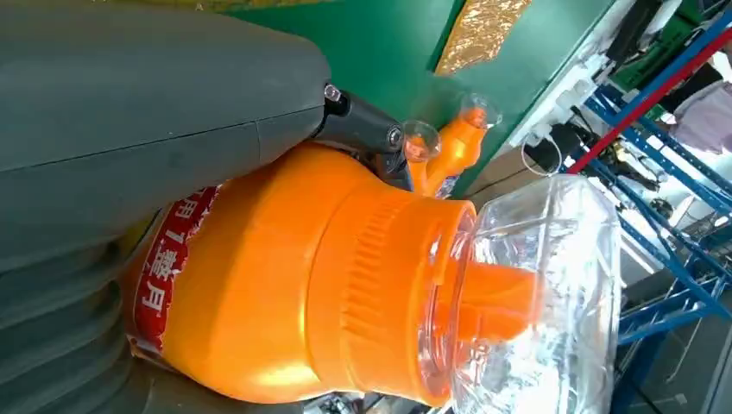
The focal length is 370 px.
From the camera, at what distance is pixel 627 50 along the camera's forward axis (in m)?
0.772

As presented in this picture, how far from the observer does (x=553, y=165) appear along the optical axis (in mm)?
870

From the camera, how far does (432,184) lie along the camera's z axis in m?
0.561

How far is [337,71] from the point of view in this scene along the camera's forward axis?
313mm

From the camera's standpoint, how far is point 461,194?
0.933m
